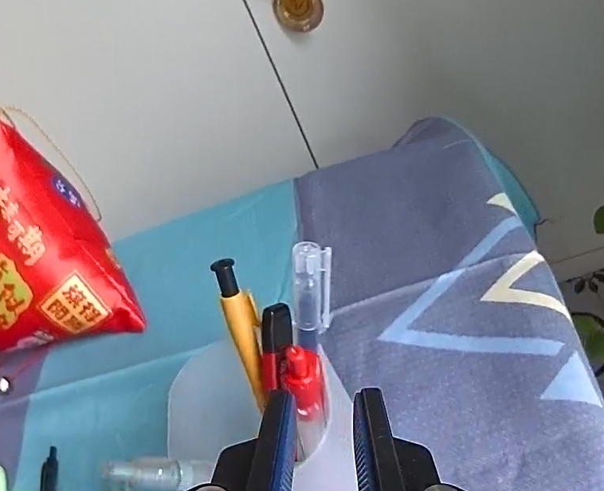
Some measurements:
**Depth reading at point 456,407, in cm?**
23.9 centimeters.

**Check: point 56,28 nearer than 30 centimeters to camera? (Y/N)**
N.

**Range to point 473,75, in cm?**
58.9 centimeters.

**How far is point 52,159 from point 56,28, in cm?**
20.1 centimeters.

**what depth is point 261,84 at
Report lengths in cm.**
59.6 centimeters.

**Which is closest to the camera between point 168,89 and point 341,298?**
Point 341,298.

